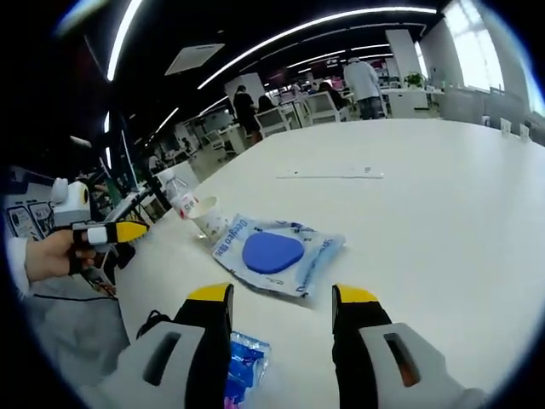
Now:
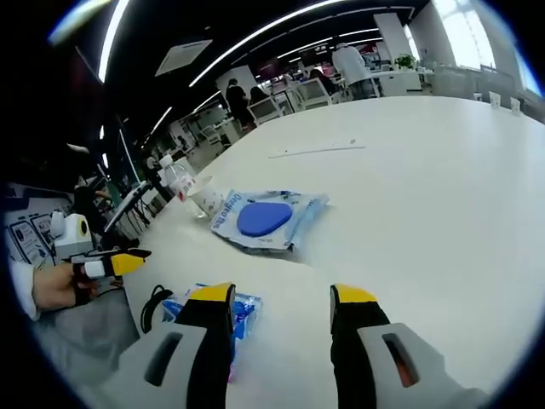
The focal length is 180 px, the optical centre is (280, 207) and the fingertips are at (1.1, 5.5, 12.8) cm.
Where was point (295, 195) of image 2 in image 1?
[307, 230]
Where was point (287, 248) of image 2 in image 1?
[300, 295]
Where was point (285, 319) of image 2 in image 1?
[295, 368]
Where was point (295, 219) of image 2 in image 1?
[309, 261]
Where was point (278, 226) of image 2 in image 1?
[288, 265]
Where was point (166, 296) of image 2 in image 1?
[163, 319]
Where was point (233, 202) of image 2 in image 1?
[239, 229]
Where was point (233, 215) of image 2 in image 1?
[238, 243]
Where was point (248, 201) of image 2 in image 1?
[255, 229]
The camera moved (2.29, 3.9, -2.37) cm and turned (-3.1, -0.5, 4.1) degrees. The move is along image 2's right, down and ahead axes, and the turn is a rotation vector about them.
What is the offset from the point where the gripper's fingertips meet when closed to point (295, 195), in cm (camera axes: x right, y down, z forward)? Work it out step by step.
Same point in image 1: (307, 230)
Lens distortion: small
Corrected for the turn = (307, 230) rotated by (3.1, 0.5, -4.1) degrees = (310, 218)
Parallax in y = 218 − 195 = 23 px
Pixels from centre = 218 − 207 = 11 px
Depth = (focal length × move down − pixels from centre × move ahead) ÷ parallax = (180 × 3.9 − 11 × (-2.37)) ÷ 23 = (702 − (-26.07)) ÷ 23 = 728.07 ÷ 23 = 31.7 cm
Right of the camera = (x − centre x) × depth ÷ focal length = (295 − 280) × 31.7 ÷ 180 = 2.6 cm
Down from the camera = (y − centre y) × depth ÷ focal length = (195 − 207) × 31.7 ÷ 180 = -2.1 cm
Offset = (right, down, depth) − fingertips = (2.6, -2.1, 31.7) − (1.1, 5.5, 12.8) = (1.5, -7.6, 18.9) cm
Between the fingers? no
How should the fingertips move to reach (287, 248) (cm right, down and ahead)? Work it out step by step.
Same point in image 1: (300, 295)
Lens distortion: too large to triangulate
Depth ≈ 21.6 cm
Right of the camera = (x − centre x) × depth ÷ focal length = (287 − 280) × 21.6 ÷ 180 = 0.8 cm
Down from the camera = (y − centre y) × depth ÷ focal length = (248 − 207) × 21.6 ÷ 180 = 4.9 cm
Offset = (right, down, depth) − fingertips = (0.8, 4.9, 21.6) − (1.1, 5.5, 12.8) = (-0.3, -0.6, 8.8) cm
Between the fingers? no
